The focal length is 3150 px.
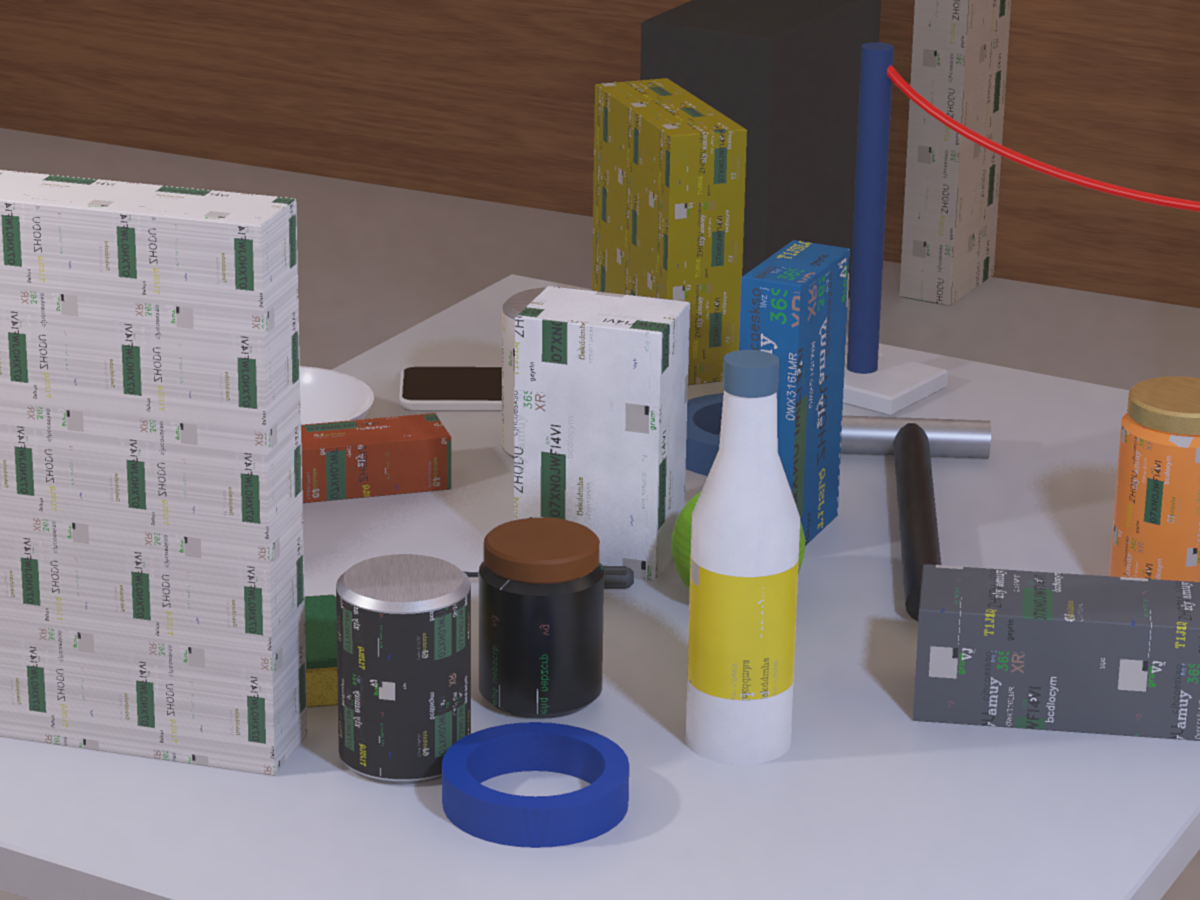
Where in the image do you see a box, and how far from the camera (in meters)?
(671, 210), 2.284 meters

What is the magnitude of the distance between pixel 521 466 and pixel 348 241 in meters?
3.19

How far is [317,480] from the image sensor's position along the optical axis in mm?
2111

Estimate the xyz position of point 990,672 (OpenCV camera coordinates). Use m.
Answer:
(0.224, 0.128, 1.803)

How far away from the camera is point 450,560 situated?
2.03 m

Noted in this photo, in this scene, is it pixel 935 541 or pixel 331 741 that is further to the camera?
pixel 935 541

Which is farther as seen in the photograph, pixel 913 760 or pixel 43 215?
pixel 913 760

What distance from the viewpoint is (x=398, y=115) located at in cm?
539.0

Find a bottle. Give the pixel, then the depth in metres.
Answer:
(743,580), 1.725 metres

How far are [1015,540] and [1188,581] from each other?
0.25 m

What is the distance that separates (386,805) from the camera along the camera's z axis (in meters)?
1.71

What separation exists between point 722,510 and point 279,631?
0.25 m

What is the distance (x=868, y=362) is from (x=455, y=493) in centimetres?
36.3

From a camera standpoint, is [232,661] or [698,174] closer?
[232,661]

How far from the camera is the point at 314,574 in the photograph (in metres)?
2.00

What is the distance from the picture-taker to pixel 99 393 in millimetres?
1688

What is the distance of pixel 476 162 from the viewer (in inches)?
210.83

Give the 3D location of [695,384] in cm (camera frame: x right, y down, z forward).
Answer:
(7.1, -4.9, 234.2)

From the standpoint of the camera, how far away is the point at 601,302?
199.4 centimetres
